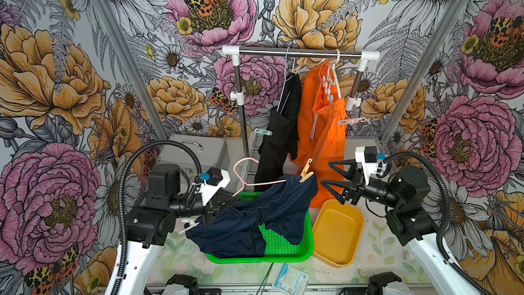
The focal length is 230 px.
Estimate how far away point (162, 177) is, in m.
0.471
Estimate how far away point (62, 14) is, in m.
0.641
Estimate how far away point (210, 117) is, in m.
1.171
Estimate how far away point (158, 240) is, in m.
0.448
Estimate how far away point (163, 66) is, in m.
0.966
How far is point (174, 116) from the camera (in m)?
1.166
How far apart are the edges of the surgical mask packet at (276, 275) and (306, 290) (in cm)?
10.7
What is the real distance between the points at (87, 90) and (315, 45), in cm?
81.5
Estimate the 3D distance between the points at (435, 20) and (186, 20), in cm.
90.8
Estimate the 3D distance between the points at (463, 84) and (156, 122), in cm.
127.7
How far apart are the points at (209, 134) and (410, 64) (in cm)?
99.6
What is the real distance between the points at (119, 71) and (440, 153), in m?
1.283
